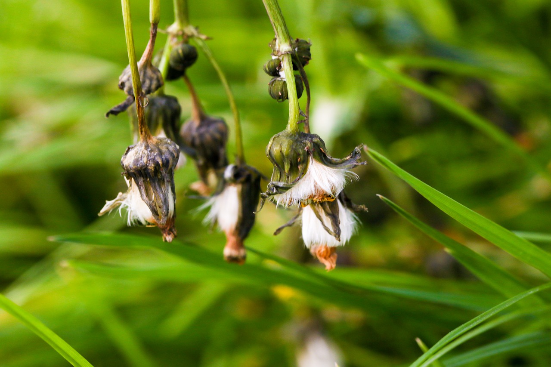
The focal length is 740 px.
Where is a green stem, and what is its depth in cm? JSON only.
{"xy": [230, 100], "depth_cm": 13.9}
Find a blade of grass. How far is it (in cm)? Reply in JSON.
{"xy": [453, 109], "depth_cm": 17.3}
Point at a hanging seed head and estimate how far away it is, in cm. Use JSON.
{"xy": [155, 178], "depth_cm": 12.4}
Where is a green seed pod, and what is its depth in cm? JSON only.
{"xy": [282, 88], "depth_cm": 12.4}
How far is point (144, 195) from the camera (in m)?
0.124
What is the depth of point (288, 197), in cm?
12.3
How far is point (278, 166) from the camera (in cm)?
12.3
